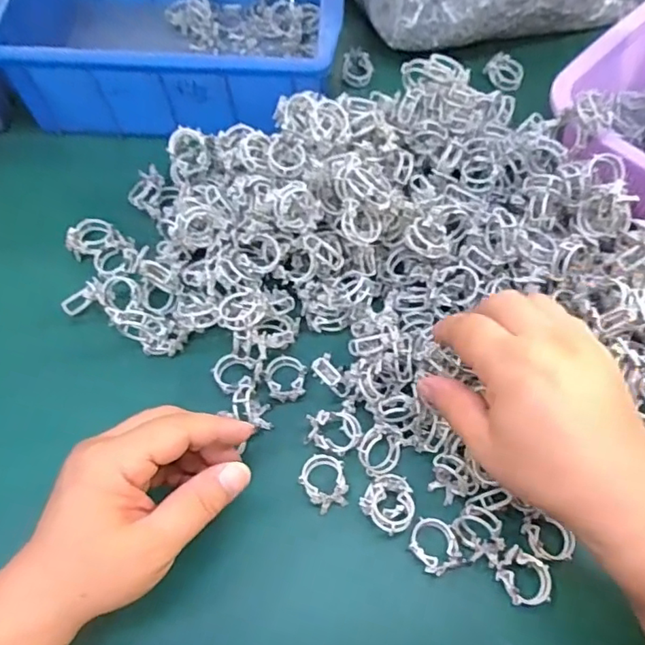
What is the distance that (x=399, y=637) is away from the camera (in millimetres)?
270

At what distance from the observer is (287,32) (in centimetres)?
50.2

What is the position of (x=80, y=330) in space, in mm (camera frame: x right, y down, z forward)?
(-162, 9, 377)

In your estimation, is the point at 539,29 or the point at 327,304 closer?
the point at 327,304

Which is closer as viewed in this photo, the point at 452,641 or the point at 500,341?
the point at 500,341

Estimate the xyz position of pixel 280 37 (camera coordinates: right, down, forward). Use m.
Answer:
(-0.033, -0.239, 0.505)

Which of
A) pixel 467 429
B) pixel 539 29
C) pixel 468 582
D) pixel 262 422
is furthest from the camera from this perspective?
pixel 539 29

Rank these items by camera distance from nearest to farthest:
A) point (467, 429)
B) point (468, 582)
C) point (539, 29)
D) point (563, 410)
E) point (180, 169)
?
point (563, 410) < point (467, 429) < point (468, 582) < point (180, 169) < point (539, 29)

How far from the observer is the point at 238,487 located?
256 millimetres

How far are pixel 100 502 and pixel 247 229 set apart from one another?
187mm

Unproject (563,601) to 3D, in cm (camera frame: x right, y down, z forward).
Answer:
(13.3, 15.4, 27.2)

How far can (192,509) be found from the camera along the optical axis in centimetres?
24.4

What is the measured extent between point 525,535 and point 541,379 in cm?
12.3

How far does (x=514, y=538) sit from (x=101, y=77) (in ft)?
1.371

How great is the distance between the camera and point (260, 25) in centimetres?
51.8

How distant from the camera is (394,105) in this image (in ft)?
1.270

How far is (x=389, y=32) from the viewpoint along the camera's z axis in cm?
47.5

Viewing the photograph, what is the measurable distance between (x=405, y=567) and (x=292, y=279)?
0.192 metres

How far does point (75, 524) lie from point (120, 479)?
0.085 ft

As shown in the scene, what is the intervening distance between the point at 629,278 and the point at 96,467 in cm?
29.9

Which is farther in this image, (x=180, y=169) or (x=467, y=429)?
(x=180, y=169)

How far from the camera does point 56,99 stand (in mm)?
435

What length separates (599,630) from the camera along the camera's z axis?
0.263 meters
